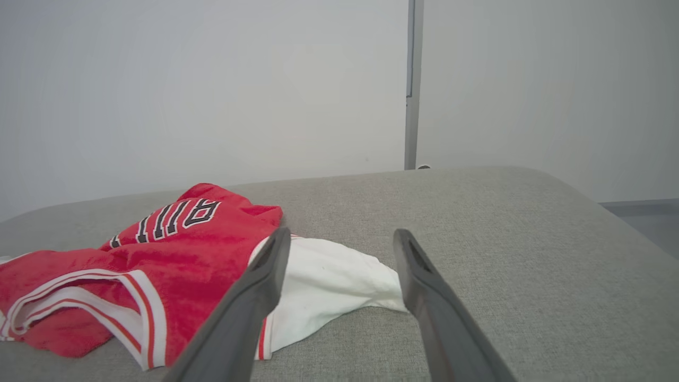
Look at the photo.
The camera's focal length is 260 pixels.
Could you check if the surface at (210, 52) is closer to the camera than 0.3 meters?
no
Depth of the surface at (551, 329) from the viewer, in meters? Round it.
~0.19 meters
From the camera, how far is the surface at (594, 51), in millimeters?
~582 millimeters
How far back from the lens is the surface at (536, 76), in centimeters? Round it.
~61 centimeters
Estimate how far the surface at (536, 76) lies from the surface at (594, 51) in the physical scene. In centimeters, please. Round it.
~14 centimeters
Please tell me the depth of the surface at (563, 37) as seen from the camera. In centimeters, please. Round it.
~57 centimeters
